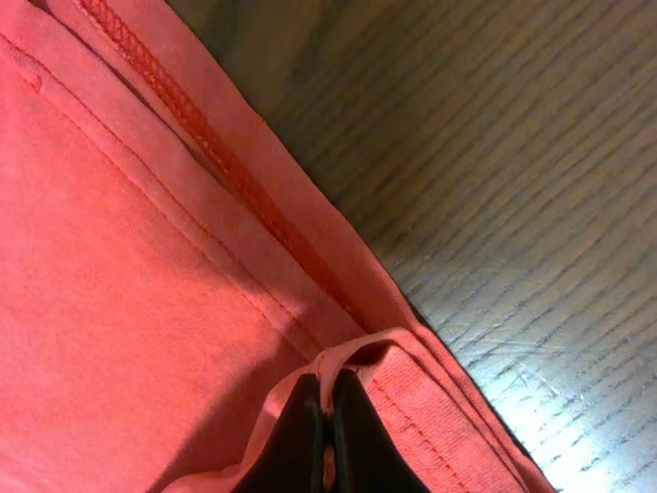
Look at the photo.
i need the depth for the point at 259,311
Round it. Spell it out.
thirteen centimetres
Along the viewing direction, how far away is the point at 457,165? Round it. Spell it out.
eleven centimetres
Work out how far the point at 586,299 is from the point at 259,311. Round it. Spell it out.
nine centimetres
Where along the depth axis is the point at 203,39, counting from the camera? Round it. Spell it out.
eleven centimetres
